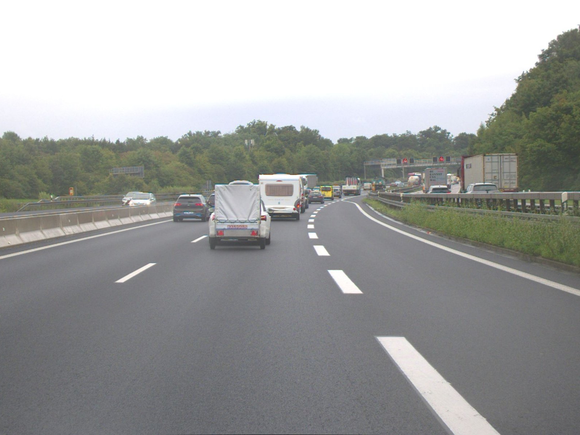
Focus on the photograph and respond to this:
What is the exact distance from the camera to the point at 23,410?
8771mm

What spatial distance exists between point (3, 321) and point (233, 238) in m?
19.5

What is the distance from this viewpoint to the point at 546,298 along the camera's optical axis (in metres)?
18.8

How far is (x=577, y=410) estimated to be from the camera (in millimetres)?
8932

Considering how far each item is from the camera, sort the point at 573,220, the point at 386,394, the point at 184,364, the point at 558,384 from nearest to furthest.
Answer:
1. the point at 386,394
2. the point at 558,384
3. the point at 184,364
4. the point at 573,220

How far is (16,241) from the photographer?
34.5 metres

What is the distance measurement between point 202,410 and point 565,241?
790 inches

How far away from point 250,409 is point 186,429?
981 millimetres

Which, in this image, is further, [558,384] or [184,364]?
[184,364]

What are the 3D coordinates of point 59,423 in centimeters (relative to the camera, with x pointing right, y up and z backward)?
(-155, -138, -835)

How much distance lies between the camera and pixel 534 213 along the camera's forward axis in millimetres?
34151

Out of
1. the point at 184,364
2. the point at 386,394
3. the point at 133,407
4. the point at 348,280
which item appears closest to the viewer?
the point at 133,407

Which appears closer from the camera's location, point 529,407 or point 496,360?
point 529,407

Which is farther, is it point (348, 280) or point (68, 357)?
point (348, 280)

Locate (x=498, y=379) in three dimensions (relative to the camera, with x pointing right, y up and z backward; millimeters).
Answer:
(1768, -1367, -10586)

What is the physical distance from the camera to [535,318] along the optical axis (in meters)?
15.5

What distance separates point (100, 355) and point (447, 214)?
4077 cm

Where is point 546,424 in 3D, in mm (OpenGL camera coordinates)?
(1726, -1384, -8406)

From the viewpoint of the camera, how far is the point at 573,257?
2680 centimetres

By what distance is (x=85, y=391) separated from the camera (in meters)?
9.77

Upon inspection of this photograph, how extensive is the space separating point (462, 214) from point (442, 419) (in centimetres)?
3826

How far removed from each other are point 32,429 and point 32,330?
5989mm

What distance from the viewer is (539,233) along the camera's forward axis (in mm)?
30496
